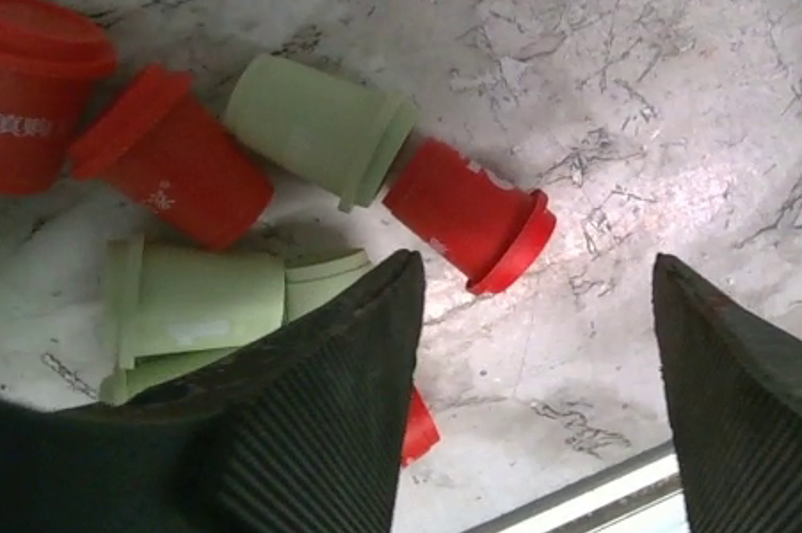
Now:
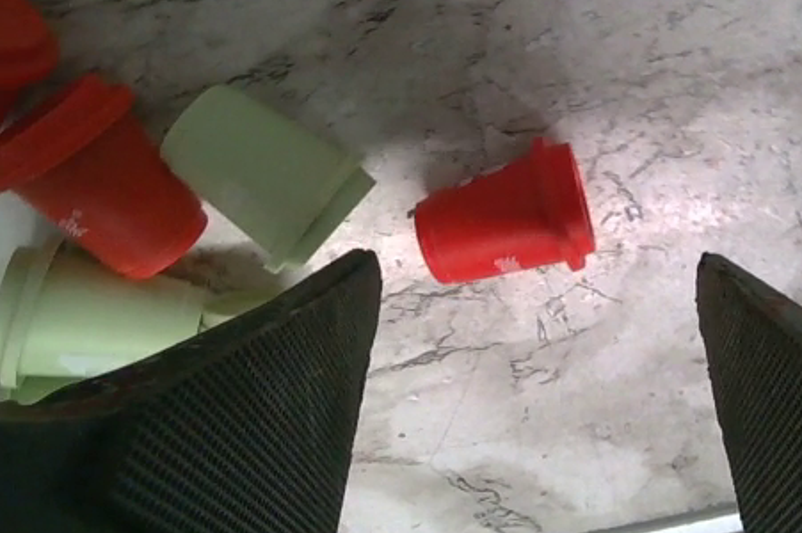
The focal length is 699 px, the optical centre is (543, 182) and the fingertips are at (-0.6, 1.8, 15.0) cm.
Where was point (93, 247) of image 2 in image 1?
[178, 221]
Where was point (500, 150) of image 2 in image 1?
[519, 77]
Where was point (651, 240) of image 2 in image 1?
[669, 137]
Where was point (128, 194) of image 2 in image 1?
[202, 165]
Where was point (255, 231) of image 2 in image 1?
[322, 177]
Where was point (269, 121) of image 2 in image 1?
[316, 75]
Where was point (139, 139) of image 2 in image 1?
[202, 115]
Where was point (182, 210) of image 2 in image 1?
[249, 179]
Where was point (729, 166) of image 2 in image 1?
[723, 54]
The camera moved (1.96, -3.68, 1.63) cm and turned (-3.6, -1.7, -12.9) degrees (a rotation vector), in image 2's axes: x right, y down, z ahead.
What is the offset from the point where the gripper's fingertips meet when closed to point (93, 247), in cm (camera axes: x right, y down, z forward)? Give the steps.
Same point in image 1: (178, 221)
Lens distortion: small
Without the rotation = (178, 221) rotated by (3.6, 1.7, 12.9) degrees = (208, 98)
Parallax in y = 98 − 247 = -149 px
Pixels from centre = 98 − 182 = -84 px
Depth = (focal length × move down − pixels from centre × move ahead) ÷ parallax = (699 × (-3.68) − (-84) × 1.63) ÷ (-149) = (-2572.32 − (-136.92)) ÷ (-149) = -2435.4 ÷ (-149) = 16.3 cm
Right of the camera = (x − centre x) × depth ÷ focal length = (93 − 543) × 16.3 ÷ 699 = -10.5 cm
Down from the camera = (y − centre y) × depth ÷ focal length = (247 − 182) × 16.3 ÷ 699 = 1.5 cm
From the fingertips = (right, down, depth) − fingertips = (-10.5, 1.5, 16.3) − (-0.6, 1.8, 15.0) = (-9.9, -0.3, 1.3) cm
Between the fingers? no
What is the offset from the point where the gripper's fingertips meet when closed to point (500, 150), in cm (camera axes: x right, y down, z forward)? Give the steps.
Same point in image 1: (519, 77)
Lens distortion: small
Without the rotation = (519, 77) rotated by (3.6, 1.7, 12.9) degrees = (569, 32)
Parallax in y = 32 − 150 = -118 px
Pixels from centre = 32 − 182 = -150 px
Depth = (focal length × move down − pixels from centre × move ahead) ÷ parallax = (699 × (-3.68) − (-150) × 1.63) ÷ (-118) = (-2572.32 − (-244.5)) ÷ (-118) = -2327.82 ÷ (-118) = 19.7 cm
Right of the camera = (x − centre x) × depth ÷ focal length = (500 − 543) × 19.7 ÷ 699 = -1.2 cm
Down from the camera = (y − centre y) × depth ÷ focal length = (150 − 182) × 19.7 ÷ 699 = -0.9 cm
From the fingertips = (right, down, depth) − fingertips = (-1.2, -0.9, 19.7) − (-0.6, 1.8, 15.0) = (-0.6, -2.7, 4.7) cm
Between the fingers? no
